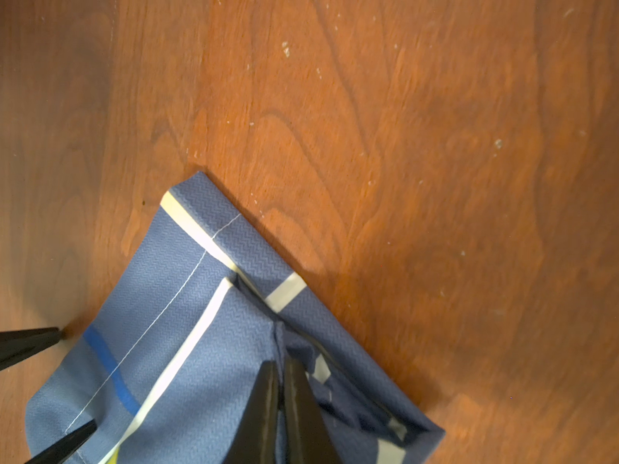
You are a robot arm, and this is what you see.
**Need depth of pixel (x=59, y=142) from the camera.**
Pixel (x=59, y=142) sits about 147 mm away.

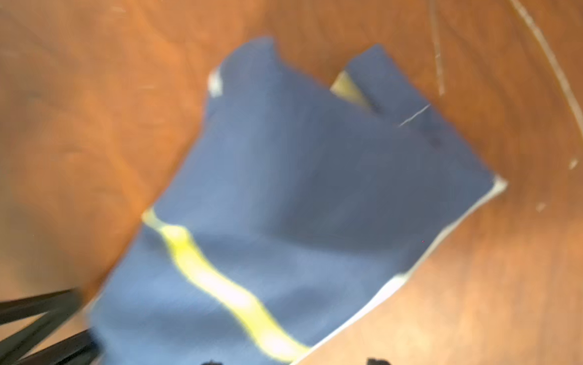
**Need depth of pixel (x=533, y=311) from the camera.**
Pixel (x=533, y=311) sits about 122 mm away.

